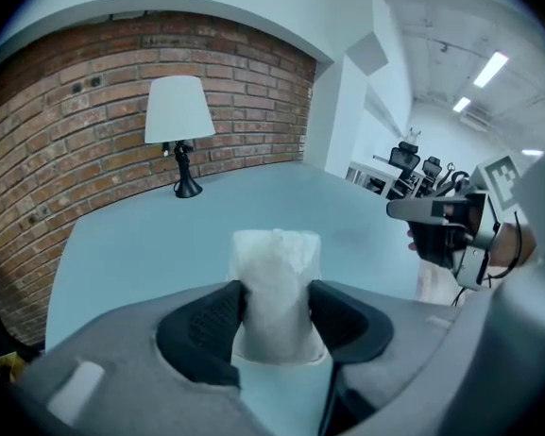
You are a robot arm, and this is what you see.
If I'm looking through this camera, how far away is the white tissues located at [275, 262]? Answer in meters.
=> about 0.096 meters
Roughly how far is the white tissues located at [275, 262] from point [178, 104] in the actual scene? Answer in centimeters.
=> about 42.2 centimeters
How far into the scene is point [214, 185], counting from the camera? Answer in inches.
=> about 20.7 inches
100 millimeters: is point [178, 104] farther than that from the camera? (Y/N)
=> Y
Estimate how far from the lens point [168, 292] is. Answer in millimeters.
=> about 204 millimeters
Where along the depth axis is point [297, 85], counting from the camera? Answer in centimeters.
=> about 61.8 centimeters
